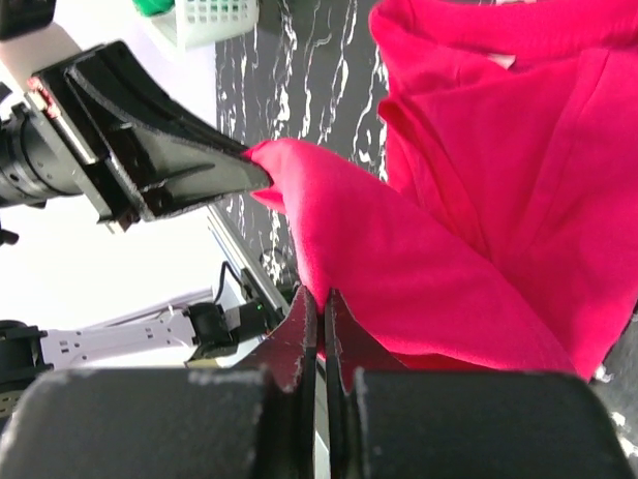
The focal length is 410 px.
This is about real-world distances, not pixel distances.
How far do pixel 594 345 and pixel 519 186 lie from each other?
0.322 feet

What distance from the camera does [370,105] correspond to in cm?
35.7

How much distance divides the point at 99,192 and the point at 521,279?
262 mm

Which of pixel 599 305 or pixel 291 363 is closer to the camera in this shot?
pixel 291 363

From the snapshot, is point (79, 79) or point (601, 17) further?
point (79, 79)

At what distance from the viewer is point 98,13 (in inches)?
23.33

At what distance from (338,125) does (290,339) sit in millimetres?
343

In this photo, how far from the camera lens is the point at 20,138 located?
0.798 feet

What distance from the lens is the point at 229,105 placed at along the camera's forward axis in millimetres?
647

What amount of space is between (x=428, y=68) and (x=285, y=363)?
244 millimetres

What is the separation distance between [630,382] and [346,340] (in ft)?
0.730

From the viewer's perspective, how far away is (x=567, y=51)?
206 millimetres

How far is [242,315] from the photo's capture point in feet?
2.223

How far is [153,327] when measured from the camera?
1.902 ft

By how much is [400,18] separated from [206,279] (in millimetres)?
889

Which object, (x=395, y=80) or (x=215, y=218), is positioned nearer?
(x=395, y=80)

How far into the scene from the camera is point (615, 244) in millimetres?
200

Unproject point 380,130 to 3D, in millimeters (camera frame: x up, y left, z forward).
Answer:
(95, -54, 355)

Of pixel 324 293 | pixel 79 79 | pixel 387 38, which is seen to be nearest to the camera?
pixel 324 293

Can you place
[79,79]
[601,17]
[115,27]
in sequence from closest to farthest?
1. [601,17]
2. [79,79]
3. [115,27]

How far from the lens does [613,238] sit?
0.656 ft

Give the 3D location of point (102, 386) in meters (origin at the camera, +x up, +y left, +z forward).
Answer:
(-0.012, 0.018, 0.034)

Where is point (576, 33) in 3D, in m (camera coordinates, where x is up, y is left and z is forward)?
(0.105, -0.131, 0.202)
